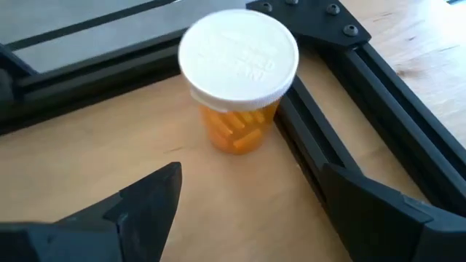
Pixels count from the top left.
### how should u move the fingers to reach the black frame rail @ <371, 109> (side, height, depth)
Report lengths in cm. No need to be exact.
8 cm to the right, 2 cm up and 4 cm forward

